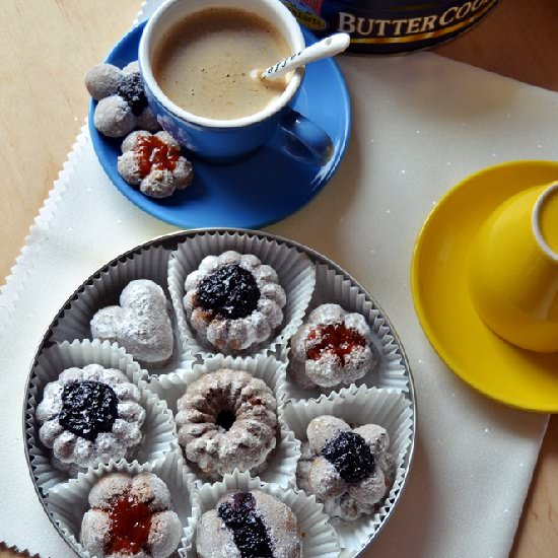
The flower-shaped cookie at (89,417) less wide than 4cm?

No.

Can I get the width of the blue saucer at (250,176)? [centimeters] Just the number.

13.1

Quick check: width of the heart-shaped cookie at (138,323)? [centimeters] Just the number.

4.3

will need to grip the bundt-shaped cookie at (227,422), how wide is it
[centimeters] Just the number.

5.7

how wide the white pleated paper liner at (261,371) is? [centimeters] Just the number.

7.5

